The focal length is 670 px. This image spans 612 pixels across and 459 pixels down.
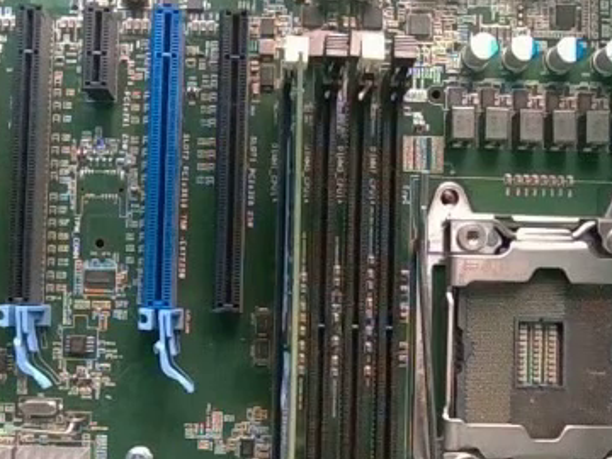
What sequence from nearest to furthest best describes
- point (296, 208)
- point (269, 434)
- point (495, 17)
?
point (296, 208), point (269, 434), point (495, 17)

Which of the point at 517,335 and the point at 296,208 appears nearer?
the point at 296,208

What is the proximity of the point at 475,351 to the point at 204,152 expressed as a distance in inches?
4.06

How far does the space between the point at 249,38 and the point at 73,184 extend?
0.233ft

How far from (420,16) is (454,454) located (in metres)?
0.14

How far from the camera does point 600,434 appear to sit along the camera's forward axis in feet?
0.67

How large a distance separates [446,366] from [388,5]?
11.4cm

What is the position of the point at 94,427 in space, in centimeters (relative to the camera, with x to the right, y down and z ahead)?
(-6.4, 6.0, 19.5)

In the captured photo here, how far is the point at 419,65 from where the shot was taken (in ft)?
0.72

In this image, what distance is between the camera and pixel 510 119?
0.715 ft

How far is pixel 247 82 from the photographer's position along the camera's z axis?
207 millimetres

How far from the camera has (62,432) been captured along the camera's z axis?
7.55 inches

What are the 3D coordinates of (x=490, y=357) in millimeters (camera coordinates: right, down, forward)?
(56, 39, 206)

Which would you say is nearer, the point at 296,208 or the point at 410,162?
the point at 296,208

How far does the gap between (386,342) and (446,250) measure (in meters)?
0.03

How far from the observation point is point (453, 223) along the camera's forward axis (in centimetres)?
20.9

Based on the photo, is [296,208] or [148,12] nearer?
[296,208]

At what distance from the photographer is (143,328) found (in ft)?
0.61

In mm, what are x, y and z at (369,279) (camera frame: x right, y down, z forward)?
(19, 16, 207)

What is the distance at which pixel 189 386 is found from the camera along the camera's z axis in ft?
0.60

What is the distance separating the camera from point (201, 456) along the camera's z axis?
7.77 inches

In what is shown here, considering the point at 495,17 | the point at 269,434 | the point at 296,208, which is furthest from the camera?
the point at 495,17
